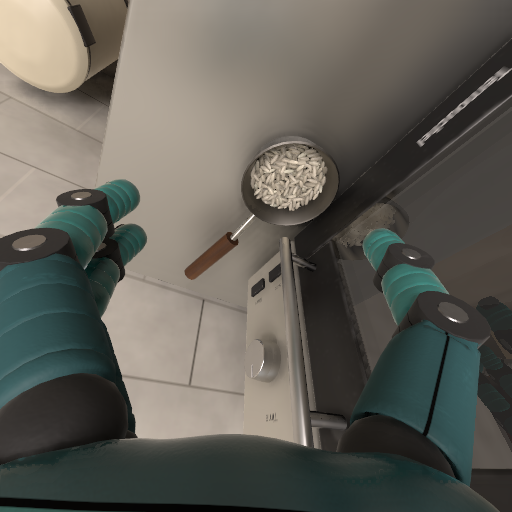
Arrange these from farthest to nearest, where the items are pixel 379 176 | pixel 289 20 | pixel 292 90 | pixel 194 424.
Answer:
1. pixel 194 424
2. pixel 379 176
3. pixel 292 90
4. pixel 289 20

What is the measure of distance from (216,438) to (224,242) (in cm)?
26.4

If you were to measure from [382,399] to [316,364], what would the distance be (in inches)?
6.90

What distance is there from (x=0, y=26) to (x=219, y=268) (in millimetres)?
744

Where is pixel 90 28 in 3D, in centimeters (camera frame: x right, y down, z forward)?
(-40.7, -56.0, 61.4)

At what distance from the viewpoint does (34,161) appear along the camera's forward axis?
0.583m

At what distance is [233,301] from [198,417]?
23.3 cm

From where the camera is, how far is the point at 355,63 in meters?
0.199

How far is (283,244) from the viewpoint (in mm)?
254

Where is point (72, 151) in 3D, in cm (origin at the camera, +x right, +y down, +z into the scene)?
(-48.5, -27.6, 65.8)

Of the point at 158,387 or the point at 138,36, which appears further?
the point at 158,387

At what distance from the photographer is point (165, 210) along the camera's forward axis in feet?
1.027

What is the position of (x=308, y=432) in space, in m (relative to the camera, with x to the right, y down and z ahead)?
(0.032, 0.108, 0.152)

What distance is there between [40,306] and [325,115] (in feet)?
0.819

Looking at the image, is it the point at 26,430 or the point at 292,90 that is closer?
the point at 26,430

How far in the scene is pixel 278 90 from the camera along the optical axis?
0.699 feet

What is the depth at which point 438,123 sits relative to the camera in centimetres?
19.9

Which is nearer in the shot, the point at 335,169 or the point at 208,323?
the point at 335,169

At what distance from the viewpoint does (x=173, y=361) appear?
1.675ft

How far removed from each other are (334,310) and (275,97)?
194 mm

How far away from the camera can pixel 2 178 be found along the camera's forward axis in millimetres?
522

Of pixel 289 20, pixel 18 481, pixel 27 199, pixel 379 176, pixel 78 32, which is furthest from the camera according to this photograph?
pixel 78 32

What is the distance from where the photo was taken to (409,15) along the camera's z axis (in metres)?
0.177
